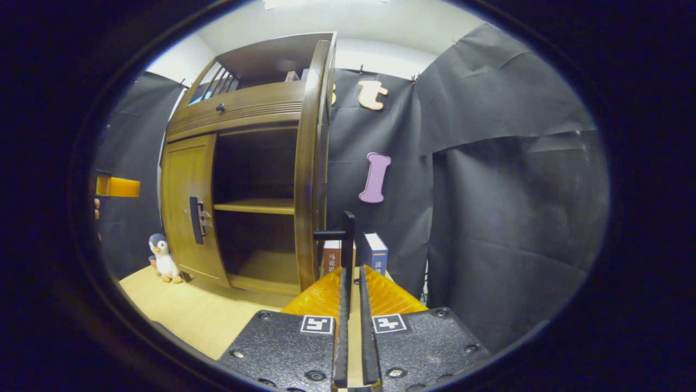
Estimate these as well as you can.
ok so pixel x=237, y=144 and pixel x=434, y=195, which one is further away from the camera in this shot
pixel x=434, y=195
Pixel x=253, y=186 and pixel x=350, y=186: which one is nearer to the camera?
pixel x=253, y=186
What's the depth of pixel x=409, y=316 in this frame, in centimeters? Number only.
6.2
Checking: how far is pixel x=276, y=118 from my camera right now, in centimeters? Number only.
33.9
Find the depth of pixel x=454, y=190. (Unit: centimeters) Number only.
68.8
